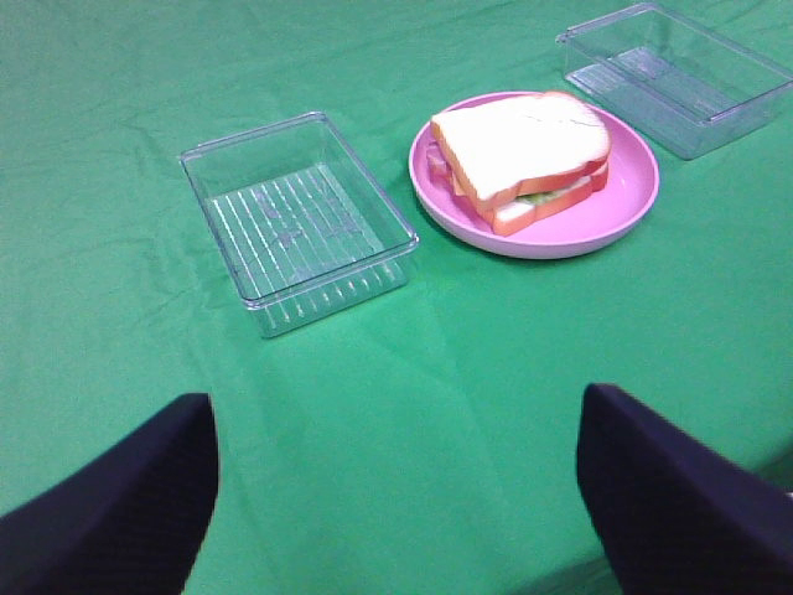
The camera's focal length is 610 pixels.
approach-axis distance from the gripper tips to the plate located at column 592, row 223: 0.389 m.
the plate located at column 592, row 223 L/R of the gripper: Right.
